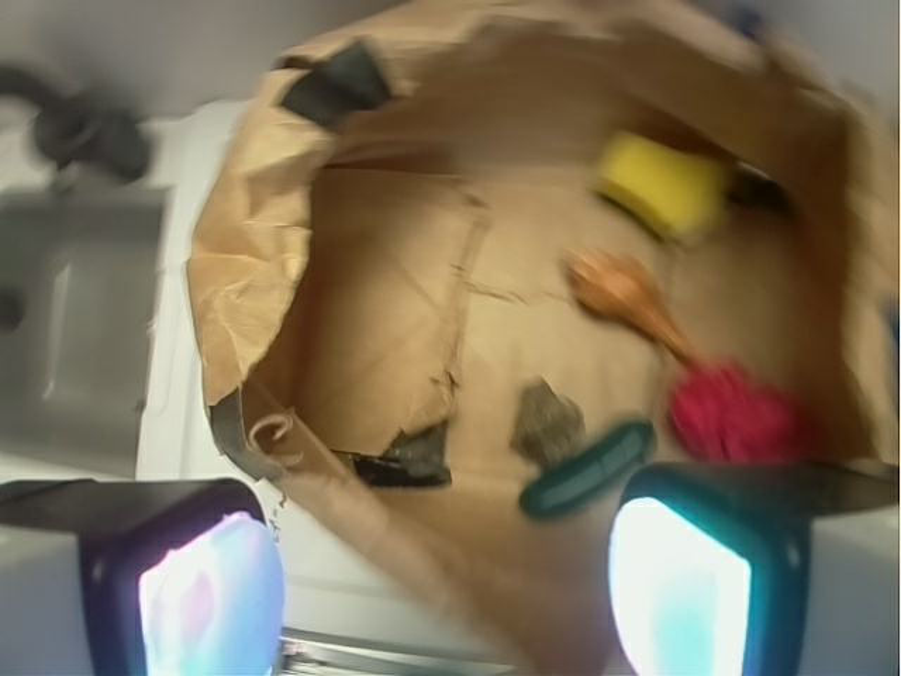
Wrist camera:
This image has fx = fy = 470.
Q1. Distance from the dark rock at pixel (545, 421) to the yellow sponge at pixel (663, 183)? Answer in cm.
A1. 13.0 cm

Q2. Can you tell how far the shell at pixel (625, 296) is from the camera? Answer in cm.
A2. 21.9 cm

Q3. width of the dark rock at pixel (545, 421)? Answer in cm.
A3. 3.9 cm

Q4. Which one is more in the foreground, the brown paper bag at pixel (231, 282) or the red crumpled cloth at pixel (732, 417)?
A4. the brown paper bag

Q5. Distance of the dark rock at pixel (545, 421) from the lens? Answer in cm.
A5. 21.3 cm

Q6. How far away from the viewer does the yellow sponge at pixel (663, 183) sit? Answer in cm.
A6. 22.2 cm

